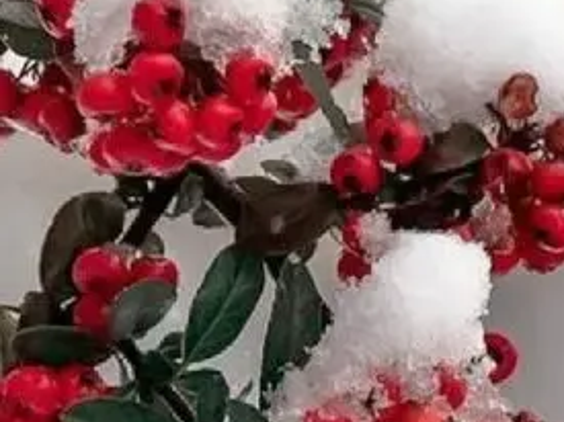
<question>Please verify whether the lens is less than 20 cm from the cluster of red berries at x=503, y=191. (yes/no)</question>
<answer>No</answer>
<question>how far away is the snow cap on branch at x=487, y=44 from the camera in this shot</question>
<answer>35.8 cm</answer>
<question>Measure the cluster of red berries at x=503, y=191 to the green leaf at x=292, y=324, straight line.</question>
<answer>3.4 cm</answer>
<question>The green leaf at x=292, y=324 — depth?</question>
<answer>36.2 cm</answer>
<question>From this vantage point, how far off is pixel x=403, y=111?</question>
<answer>35.4 cm</answer>
